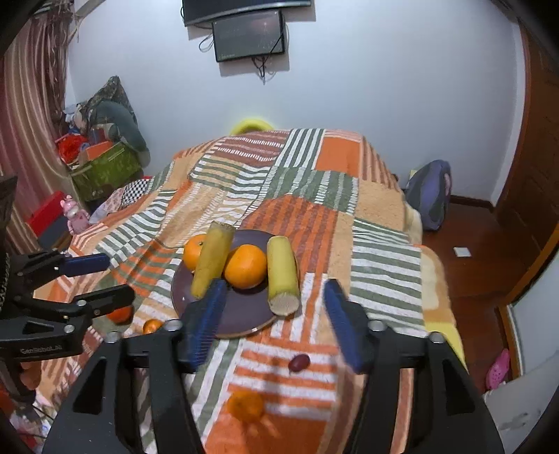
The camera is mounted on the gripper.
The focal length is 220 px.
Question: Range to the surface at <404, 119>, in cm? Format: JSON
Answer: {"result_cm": 103.6}

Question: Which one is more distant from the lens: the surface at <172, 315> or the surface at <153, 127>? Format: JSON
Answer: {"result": "surface at <153, 127>"}

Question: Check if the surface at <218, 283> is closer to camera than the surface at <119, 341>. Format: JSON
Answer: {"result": false}

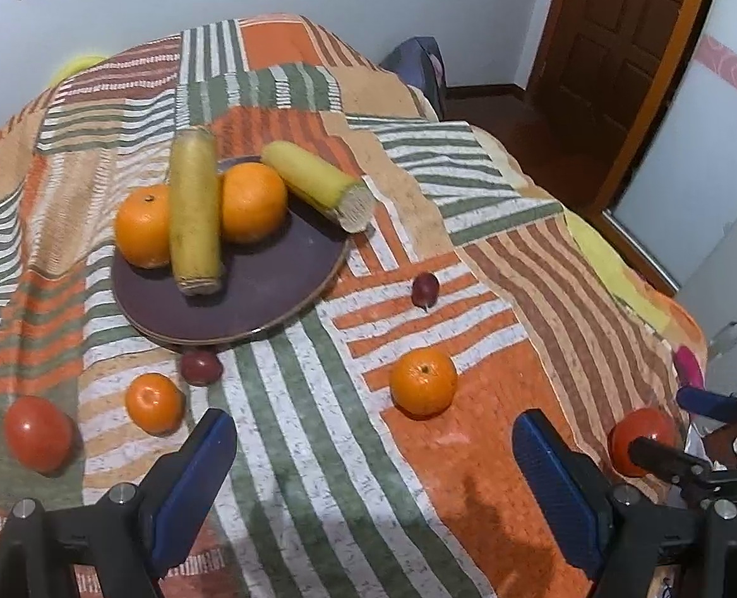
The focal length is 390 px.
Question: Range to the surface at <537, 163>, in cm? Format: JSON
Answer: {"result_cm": 153.6}

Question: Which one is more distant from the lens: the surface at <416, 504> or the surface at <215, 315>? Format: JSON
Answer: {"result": "surface at <215, 315>"}

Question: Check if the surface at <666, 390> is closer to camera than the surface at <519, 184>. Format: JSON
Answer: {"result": true}

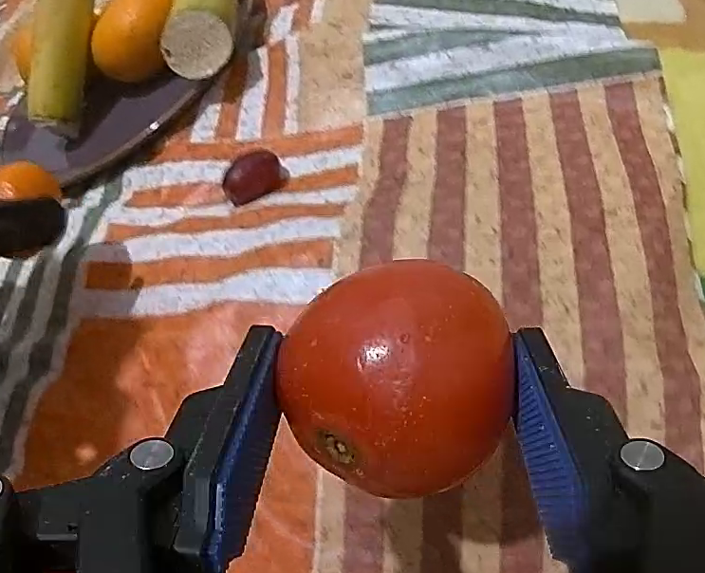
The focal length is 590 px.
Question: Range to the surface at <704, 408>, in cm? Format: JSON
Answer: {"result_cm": 15.0}

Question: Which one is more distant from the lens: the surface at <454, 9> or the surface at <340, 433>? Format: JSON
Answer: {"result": "surface at <454, 9>"}

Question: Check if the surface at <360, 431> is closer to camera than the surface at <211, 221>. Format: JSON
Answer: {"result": true}

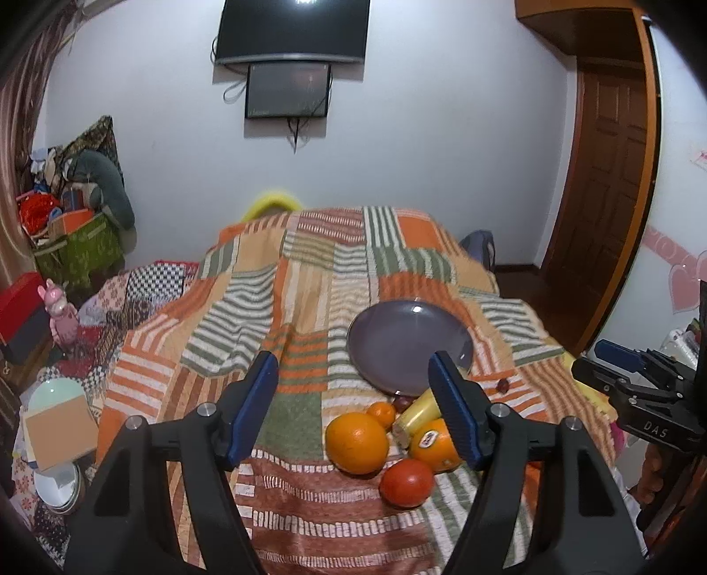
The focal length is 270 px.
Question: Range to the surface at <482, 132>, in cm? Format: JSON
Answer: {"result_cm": 135.7}

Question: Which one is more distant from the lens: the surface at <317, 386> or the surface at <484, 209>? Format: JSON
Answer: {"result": "surface at <484, 209>"}

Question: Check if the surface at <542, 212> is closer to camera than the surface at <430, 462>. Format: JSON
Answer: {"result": false}

